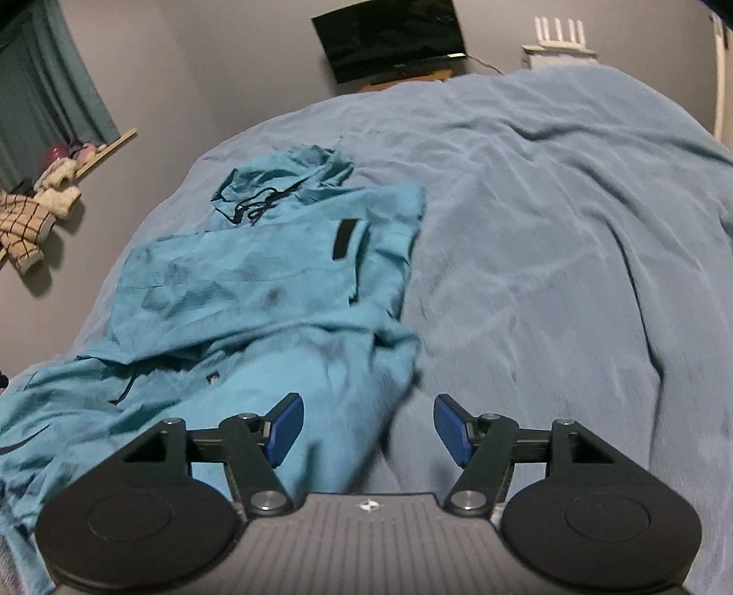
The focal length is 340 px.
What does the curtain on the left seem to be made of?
It seems to be made of fabric.
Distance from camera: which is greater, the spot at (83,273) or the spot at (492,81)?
My answer is the spot at (83,273).
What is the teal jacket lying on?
The teal jacket is lying on a bed with a grey-blue cover.
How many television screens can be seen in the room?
There is one television screen.
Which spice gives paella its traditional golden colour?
Saffron
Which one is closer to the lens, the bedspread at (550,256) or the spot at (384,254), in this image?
That's the bedspread at (550,256).
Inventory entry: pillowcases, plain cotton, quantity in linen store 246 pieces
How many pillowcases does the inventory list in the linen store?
246 pieces
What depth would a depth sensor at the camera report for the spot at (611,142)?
Around 453 mm.
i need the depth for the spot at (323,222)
488 mm, roughly.
